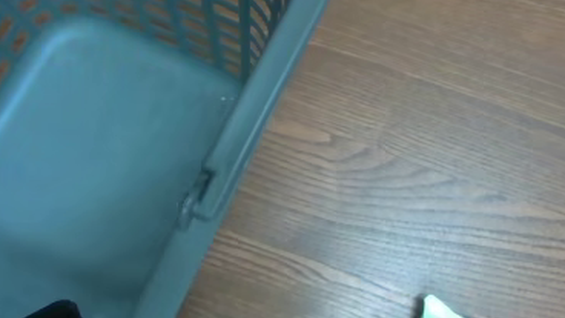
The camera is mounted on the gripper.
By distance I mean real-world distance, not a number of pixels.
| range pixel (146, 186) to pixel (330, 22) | 0.250 m. |
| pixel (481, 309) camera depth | 0.460 m. |
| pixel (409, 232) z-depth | 0.477 m. |
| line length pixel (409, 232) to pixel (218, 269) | 0.185 m. |
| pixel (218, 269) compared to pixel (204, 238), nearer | Pixel (204, 238). |
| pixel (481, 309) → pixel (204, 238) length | 0.351 m. |
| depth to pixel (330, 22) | 0.526 m. |
